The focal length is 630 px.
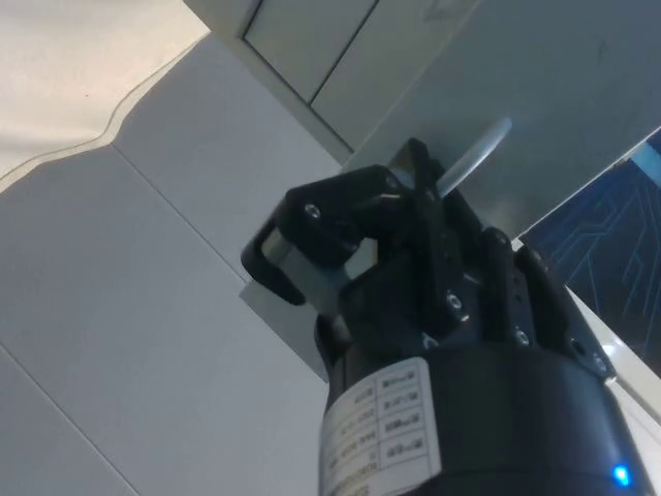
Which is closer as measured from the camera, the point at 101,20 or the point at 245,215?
the point at 101,20

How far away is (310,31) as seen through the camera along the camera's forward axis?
47.4 centimetres

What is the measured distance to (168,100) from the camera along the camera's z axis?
1.270 m

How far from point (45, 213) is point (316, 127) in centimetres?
87.6

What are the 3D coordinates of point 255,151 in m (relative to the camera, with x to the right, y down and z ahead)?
(-0.158, -0.220, 1.277)

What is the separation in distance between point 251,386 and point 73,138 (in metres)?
0.691

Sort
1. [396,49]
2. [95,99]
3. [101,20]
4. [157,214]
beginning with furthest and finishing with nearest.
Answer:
[157,214], [95,99], [101,20], [396,49]

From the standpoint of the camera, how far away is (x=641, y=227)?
2594 mm

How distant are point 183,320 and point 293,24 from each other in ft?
2.701

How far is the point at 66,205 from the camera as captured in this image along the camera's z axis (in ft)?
3.981

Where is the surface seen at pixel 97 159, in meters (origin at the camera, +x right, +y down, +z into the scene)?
(-0.461, -0.195, 1.236)

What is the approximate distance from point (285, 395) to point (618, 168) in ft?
6.611

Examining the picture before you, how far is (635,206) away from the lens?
2.610 metres

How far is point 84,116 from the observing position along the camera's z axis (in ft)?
1.984

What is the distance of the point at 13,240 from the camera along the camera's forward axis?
118.9 centimetres

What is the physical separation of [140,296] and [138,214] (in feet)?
0.526

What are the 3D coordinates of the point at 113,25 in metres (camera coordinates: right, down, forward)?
(-0.188, -0.200, 0.542)

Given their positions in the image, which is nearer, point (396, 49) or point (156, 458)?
point (396, 49)

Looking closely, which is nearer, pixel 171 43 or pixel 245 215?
pixel 171 43

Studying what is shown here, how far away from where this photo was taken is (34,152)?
59.0 cm

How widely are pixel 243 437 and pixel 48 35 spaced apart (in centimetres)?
85.5

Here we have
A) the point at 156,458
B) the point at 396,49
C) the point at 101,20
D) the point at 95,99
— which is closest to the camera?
the point at 396,49

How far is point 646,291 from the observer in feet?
8.336
